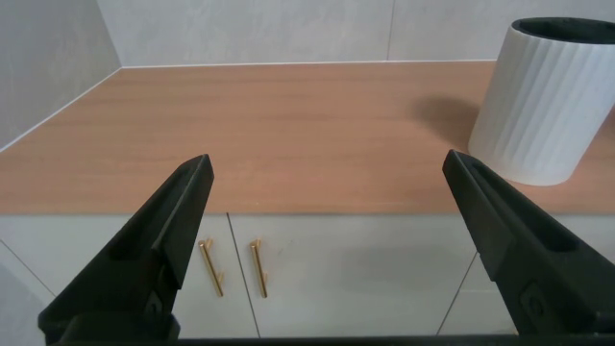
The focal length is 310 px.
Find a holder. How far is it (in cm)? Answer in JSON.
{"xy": [553, 96], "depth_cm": 37.5}
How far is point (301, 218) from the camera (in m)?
0.453
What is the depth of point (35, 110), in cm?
62.6
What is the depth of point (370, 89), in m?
0.731
